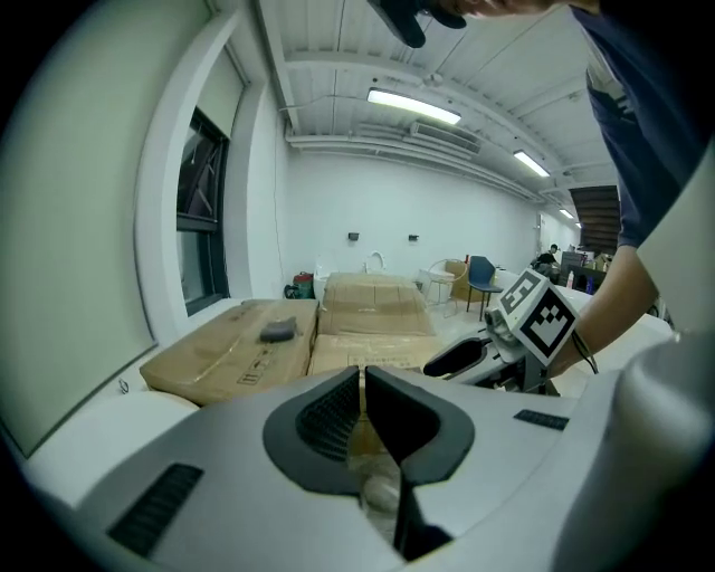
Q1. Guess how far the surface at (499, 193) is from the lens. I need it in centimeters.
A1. 308.3

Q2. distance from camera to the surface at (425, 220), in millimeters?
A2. 2938

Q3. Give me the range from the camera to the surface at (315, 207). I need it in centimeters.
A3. 256.7

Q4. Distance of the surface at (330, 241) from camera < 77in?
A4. No.

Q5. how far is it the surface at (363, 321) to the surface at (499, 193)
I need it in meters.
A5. 4.721

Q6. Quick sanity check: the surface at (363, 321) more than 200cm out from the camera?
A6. No.

